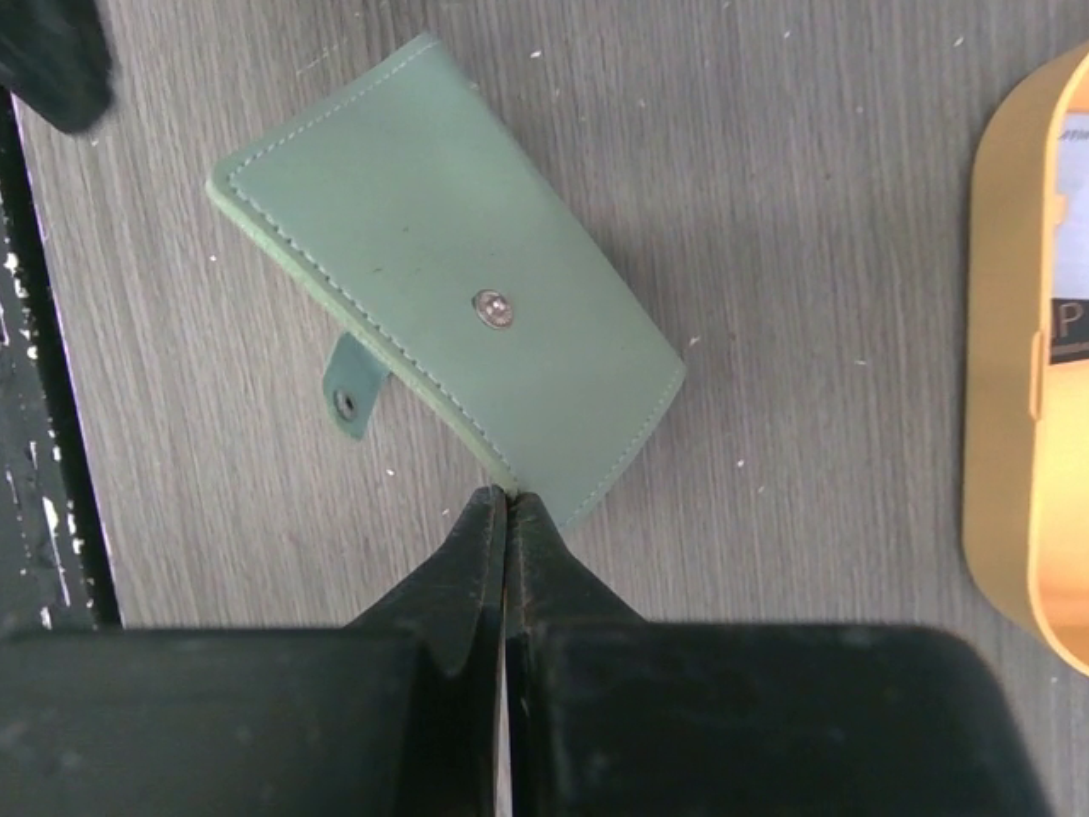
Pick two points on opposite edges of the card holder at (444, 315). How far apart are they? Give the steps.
Physical size ≈ 9.5 cm
Edge pixels: (301, 114), (594, 505)
Apparent size = √((594 - 301)² + (505 - 114)²) = 489 px
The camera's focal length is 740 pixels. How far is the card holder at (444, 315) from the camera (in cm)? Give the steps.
Depth = focal length × physical size / apparent size = 740 × 9.5 / 489 = 14.4 cm
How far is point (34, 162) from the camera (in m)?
0.241
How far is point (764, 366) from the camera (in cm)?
24.3
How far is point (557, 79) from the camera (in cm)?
23.1
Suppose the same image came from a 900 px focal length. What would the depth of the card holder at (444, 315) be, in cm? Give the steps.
Depth = focal length × physical size / apparent size = 900 × 9.5 / 489 = 17.5 cm
